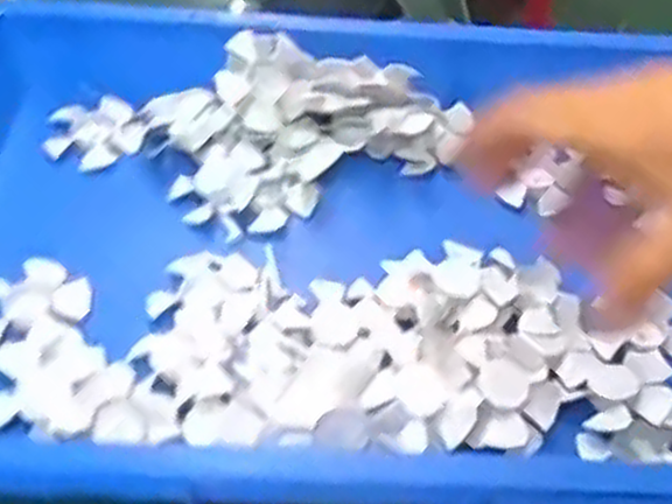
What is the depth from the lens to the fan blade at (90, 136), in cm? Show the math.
Opposite edges: (46, 139), (145, 138)
True size parallel to the image plane ≈ 7.6 cm
Size in the image = √((145 - 46)² + (139 - 138)²) = 99 px
Focal length ≈ 930 px
Distance = focal length · true size / size in the image = 930 · 7.6 / 99 = 71.4 cm
